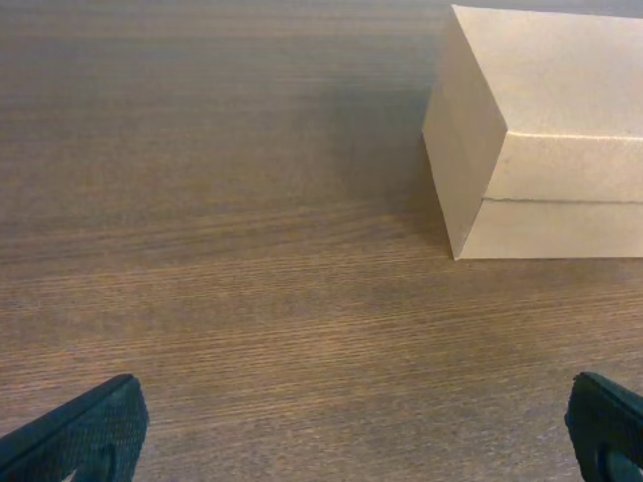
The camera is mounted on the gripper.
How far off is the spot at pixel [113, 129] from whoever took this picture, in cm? Around 34.2 centimetres.
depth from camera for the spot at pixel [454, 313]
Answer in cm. Around 24.6 centimetres.
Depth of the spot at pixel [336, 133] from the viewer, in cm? Around 34.6 centimetres.
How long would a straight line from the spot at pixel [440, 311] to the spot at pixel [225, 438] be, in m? Around 0.130 metres.
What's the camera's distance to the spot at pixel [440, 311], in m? Around 0.247 metres.
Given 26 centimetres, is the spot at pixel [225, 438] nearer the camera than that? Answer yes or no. Yes.
